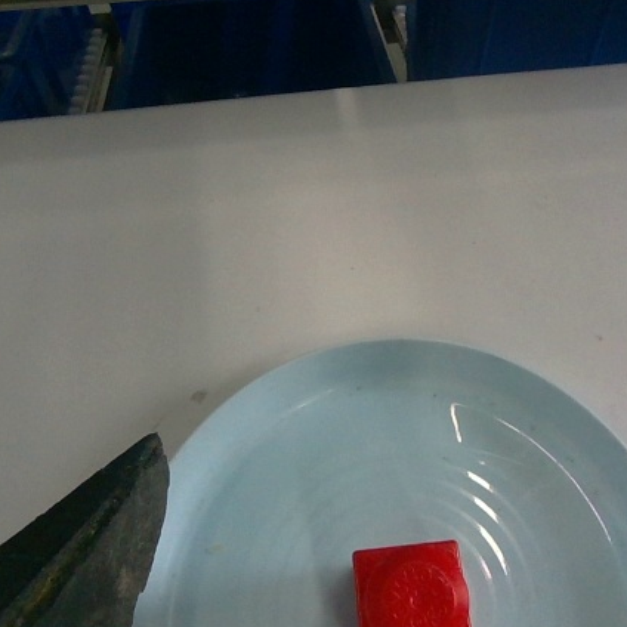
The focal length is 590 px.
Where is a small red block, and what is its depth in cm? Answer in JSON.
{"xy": [416, 604], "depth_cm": 15.0}
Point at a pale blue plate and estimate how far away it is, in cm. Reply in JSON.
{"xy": [323, 550], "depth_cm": 20.4}
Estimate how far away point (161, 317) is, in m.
0.255
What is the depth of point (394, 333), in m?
0.252
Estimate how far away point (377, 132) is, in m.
0.321
